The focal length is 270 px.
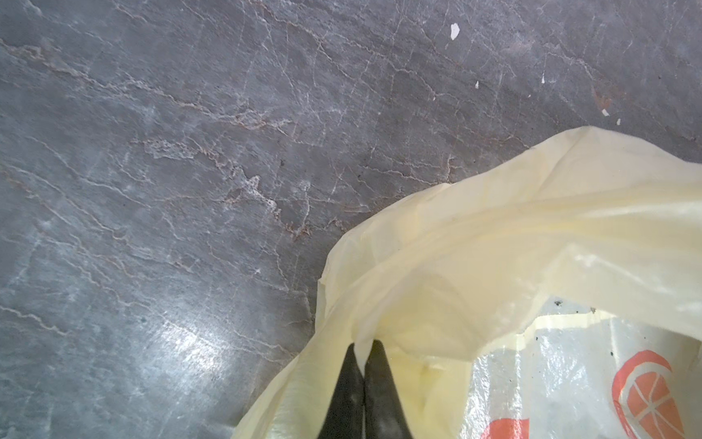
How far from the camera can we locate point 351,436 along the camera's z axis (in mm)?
62

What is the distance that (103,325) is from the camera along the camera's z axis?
0.419 ft

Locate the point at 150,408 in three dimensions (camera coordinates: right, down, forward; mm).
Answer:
(-89, 78, 131)

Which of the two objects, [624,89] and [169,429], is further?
[624,89]

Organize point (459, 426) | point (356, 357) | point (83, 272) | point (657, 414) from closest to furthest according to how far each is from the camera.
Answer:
point (356, 357) < point (83, 272) < point (459, 426) < point (657, 414)

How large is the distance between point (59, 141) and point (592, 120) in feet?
1.014

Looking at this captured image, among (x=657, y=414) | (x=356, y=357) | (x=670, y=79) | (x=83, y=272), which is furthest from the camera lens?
(x=670, y=79)

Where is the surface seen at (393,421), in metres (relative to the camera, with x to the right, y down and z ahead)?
(0.010, 0.043, 0.065)

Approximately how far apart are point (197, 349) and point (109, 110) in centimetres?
11.0

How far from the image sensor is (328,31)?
14.8 cm

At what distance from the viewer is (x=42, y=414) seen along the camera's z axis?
0.124 meters

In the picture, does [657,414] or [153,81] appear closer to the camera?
[153,81]

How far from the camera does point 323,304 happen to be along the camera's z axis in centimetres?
14.6

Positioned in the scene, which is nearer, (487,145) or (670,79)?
(487,145)

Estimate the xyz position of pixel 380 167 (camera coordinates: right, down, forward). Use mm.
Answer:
(17, -28, 153)

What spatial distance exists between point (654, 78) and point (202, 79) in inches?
12.76

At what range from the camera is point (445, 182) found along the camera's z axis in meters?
0.160

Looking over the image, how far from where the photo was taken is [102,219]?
0.128m

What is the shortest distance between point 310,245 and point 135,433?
10.6 cm

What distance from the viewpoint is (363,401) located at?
0.074 meters

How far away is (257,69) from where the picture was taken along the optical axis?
14.1 cm

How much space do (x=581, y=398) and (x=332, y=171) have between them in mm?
210

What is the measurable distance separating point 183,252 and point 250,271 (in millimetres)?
31
